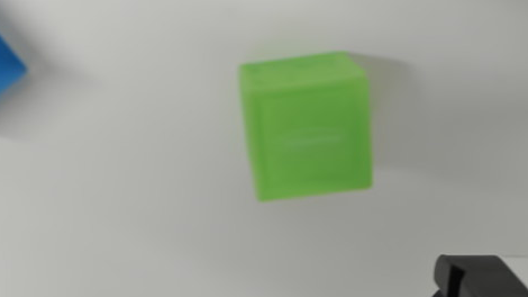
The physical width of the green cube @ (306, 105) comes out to 5.4cm.
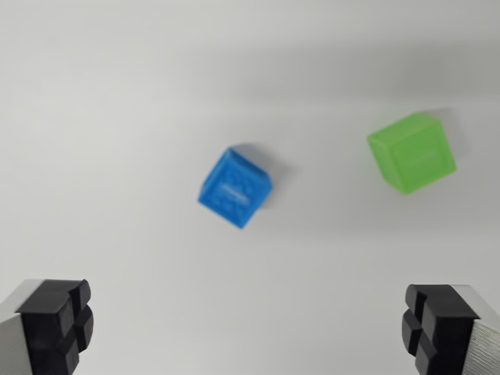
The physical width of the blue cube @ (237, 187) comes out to 5.8cm.
